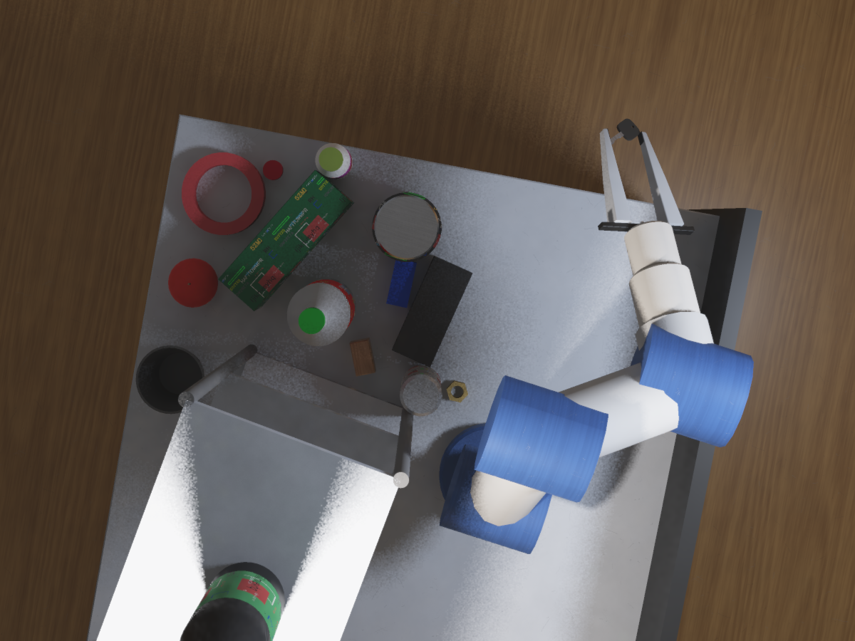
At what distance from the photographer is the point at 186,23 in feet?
9.506

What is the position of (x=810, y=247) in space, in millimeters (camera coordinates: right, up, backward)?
(685, 131, -2922)

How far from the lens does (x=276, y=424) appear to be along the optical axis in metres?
1.875

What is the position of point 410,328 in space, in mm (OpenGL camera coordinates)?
(-22, -11, -2131)

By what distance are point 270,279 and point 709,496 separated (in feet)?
3.894

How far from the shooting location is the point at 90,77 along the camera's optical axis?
9.525 feet

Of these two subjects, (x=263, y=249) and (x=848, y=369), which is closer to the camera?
(x=263, y=249)

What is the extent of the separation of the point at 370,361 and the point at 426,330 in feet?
0.273

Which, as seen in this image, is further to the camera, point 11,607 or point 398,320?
point 11,607

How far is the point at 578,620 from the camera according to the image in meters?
2.197

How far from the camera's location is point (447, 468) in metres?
2.149

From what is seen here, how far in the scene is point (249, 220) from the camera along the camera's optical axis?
213.9 cm

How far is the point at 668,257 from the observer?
1.809 meters

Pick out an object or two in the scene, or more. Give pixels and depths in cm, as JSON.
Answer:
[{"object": "can", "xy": [420, 390], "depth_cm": 204.3}, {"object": "block", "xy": [401, 283], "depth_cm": 214.8}]

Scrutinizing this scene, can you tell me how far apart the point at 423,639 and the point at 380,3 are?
1214mm

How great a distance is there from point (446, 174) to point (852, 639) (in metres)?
1.344

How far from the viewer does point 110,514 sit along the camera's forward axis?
2.188 m

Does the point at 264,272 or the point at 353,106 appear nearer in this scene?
the point at 264,272
